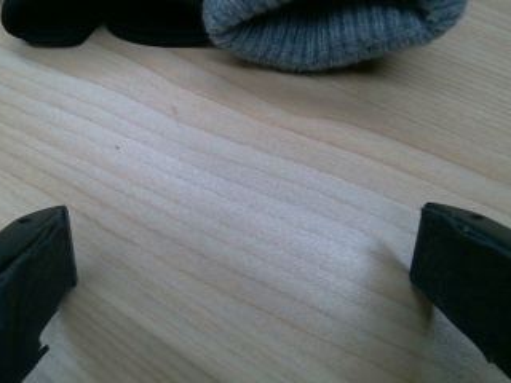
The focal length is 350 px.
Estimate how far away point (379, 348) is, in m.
0.089
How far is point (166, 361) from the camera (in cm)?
8.8
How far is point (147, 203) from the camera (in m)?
0.108
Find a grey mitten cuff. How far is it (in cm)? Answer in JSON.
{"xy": [294, 35], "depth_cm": 12.0}
